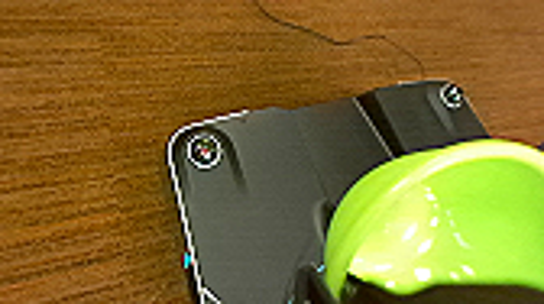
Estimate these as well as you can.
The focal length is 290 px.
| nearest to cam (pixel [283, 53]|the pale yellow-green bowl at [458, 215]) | The pale yellow-green bowl at [458, 215]. |
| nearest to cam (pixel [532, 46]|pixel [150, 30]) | Pixel [150, 30]. |
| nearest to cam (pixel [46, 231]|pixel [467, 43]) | Pixel [46, 231]. |
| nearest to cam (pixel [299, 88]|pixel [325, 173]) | Pixel [325, 173]. |
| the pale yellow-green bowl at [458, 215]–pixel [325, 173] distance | 42cm. |
